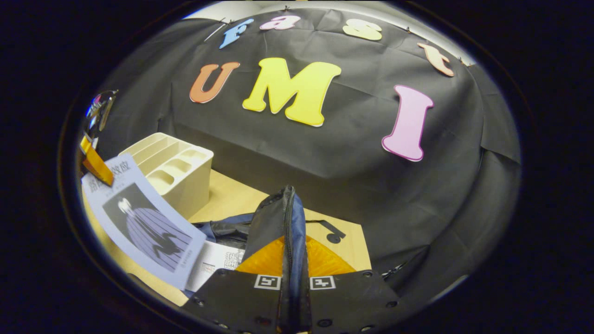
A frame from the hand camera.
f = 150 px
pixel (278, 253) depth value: 4.0 in
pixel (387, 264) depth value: 22.2 in
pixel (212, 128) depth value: 24.4 in
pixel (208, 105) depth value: 23.6 in
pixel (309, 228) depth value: 20.5 in
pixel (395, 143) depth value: 15.6 in
